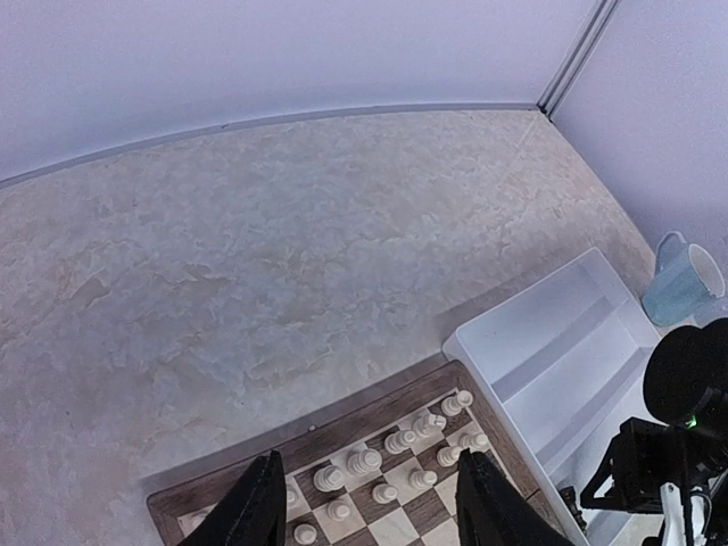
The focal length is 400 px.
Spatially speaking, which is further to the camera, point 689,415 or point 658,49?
point 658,49

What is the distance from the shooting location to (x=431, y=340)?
38.3 centimetres

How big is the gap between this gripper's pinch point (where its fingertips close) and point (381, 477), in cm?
21.4

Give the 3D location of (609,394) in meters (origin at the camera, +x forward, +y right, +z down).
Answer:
(0.388, 0.279, 0.138)

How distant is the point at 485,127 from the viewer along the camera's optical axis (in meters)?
0.610

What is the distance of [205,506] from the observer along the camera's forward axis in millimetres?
240

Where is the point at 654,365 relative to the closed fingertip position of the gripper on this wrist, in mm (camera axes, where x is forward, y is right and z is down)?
(93, 167, 3)

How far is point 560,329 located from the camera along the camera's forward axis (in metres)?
0.422

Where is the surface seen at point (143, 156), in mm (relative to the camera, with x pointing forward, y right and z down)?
(426, -270, -143)

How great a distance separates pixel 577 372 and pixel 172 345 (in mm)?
414

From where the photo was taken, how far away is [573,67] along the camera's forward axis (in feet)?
2.148

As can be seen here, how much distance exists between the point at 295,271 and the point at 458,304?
0.171m

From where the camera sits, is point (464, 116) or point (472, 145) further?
point (464, 116)

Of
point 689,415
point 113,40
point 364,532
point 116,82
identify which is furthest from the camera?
point 116,82

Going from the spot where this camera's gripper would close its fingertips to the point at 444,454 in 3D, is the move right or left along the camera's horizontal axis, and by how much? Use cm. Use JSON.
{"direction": "right", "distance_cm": 6.2}

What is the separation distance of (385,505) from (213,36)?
0.505 m

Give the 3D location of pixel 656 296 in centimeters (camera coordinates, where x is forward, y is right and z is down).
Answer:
(45.0, 39.9, 3.1)

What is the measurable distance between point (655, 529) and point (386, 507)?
339mm

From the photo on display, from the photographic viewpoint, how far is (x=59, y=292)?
316 mm

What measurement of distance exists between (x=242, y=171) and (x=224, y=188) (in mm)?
34

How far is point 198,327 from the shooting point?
33.8 cm

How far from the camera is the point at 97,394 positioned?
28.1cm

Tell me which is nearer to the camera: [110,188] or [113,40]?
[113,40]

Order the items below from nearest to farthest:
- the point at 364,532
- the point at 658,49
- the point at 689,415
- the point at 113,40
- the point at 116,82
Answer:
the point at 689,415 → the point at 364,532 → the point at 113,40 → the point at 116,82 → the point at 658,49

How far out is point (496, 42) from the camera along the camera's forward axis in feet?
1.867

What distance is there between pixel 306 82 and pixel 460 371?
1.393 ft

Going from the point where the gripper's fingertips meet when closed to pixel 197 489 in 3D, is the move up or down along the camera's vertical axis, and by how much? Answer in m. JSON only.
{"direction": "down", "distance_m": 0.106}
